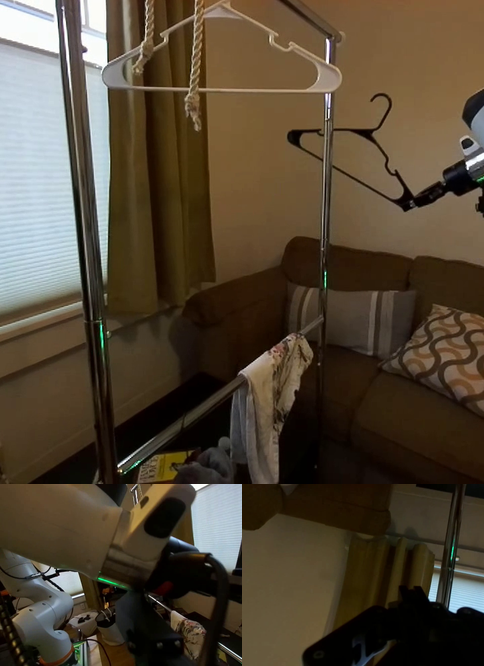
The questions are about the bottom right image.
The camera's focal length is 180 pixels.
How far back from the surface at (403,543) is the surface at (314,544) along the optical axis in inches? Digits only. -> 7.0
how far is it the surface at (429,504) to the curtain at pixel (368,577)
Give it in inches. Digits only. -> 29.5
Figure out whether the surface at (344,608) or the surface at (429,504) is nearer the camera. -> surface at (344,608)
Tell me by how much the curtain at pixel (368,577) is farther from the camera than the surface at (258,494). Give it in inches. Digits only. -> 9.1
What's the camera depth reading for the surface at (244,505) in inches? Digits only. -> 37.2
How far off is the surface at (280,521) from whoever took this picture in inches? Digits only. -> 54.8
